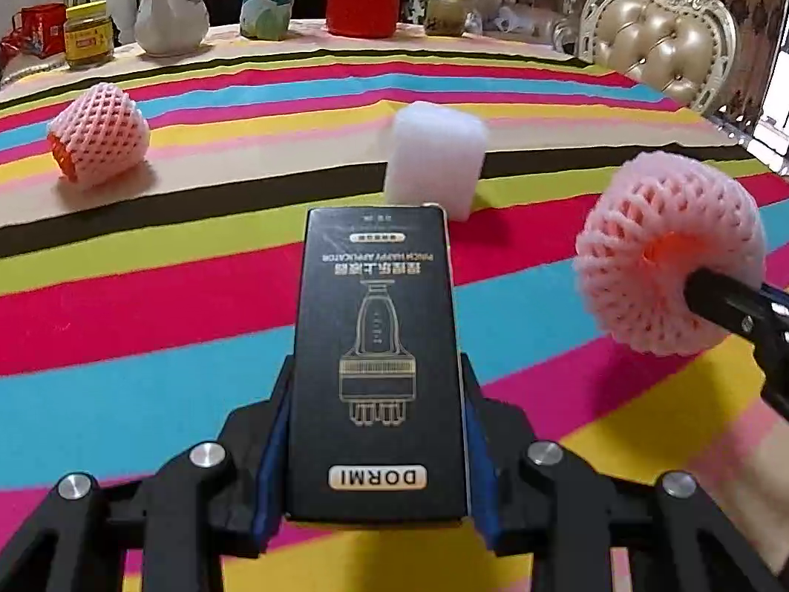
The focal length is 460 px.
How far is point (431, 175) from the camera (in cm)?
28.6
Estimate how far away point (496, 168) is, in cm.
39.0
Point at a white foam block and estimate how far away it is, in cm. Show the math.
Location: (436, 158)
Endpoints: (389, 148), (481, 171)
Size in the image = sqrt((481 - 389)^2 + (171 - 148)^2) = 95 px
Actual size: about 6.1 cm
Depth = focal length * actual size / size in the image = 460 * 6.1 / 95 = 29.5 cm
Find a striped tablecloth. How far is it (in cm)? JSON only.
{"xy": [10, 331], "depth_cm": 19.2}
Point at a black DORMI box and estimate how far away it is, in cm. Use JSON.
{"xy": [379, 348], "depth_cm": 10.4}
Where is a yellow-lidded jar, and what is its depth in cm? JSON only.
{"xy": [86, 35], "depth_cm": 57.3}
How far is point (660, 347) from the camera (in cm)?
17.0
